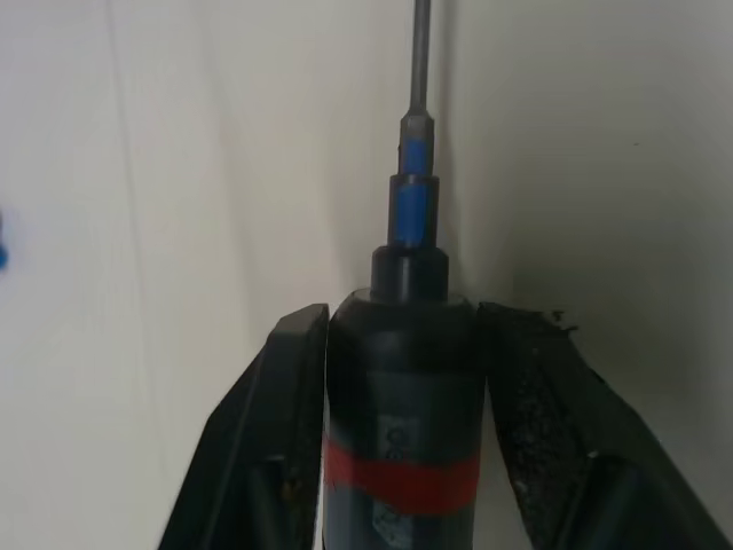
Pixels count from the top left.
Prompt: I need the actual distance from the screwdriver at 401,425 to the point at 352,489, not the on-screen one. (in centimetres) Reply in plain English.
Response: The Euclidean distance from the screwdriver at 401,425 to the point at 352,489 measures 1.8 cm.

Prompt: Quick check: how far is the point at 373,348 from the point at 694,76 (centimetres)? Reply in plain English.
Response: Taking depth into account, the point at 373,348 and the point at 694,76 are 7.6 cm apart.

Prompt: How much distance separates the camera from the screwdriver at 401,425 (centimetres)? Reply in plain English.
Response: The photo places the screwdriver at 401,425 at a depth of 8.2 cm.

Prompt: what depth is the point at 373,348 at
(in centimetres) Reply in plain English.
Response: The point at 373,348 lies at roughly 8.4 cm from the camera.

